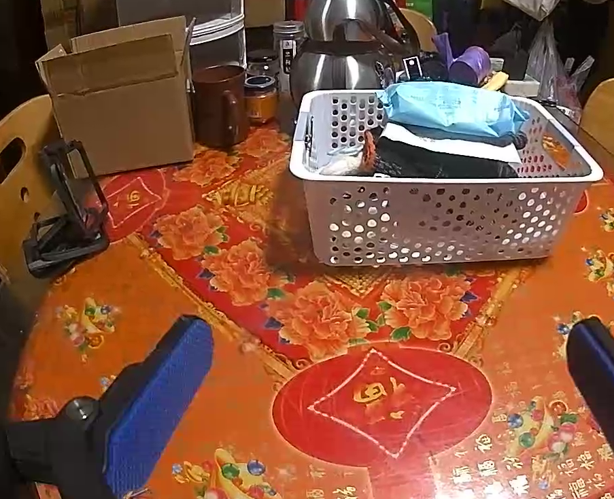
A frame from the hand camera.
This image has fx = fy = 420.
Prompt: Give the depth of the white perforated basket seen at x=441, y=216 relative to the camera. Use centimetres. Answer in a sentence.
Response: The white perforated basket seen at x=441, y=216 sits 36.5 centimeters from the camera.

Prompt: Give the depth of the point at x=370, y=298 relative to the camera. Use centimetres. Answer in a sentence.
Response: The point at x=370, y=298 sits 41.0 centimeters from the camera.

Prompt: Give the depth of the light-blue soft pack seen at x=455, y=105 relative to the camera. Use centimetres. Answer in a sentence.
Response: The light-blue soft pack seen at x=455, y=105 sits 36.7 centimeters from the camera.

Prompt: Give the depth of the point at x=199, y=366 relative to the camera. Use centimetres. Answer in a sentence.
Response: The point at x=199, y=366 sits 11.7 centimeters from the camera.

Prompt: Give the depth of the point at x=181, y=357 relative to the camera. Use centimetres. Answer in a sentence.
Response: The point at x=181, y=357 sits 10.7 centimeters from the camera.

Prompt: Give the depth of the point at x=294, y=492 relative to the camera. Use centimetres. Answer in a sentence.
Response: The point at x=294, y=492 sits 27.6 centimeters from the camera.

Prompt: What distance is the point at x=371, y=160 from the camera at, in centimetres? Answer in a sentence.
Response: Looking through the camera, the point at x=371, y=160 is about 37.2 centimeters away.

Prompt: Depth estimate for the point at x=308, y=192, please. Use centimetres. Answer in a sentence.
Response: Along the camera's viewing axis, the point at x=308, y=192 is 36.2 centimeters out.

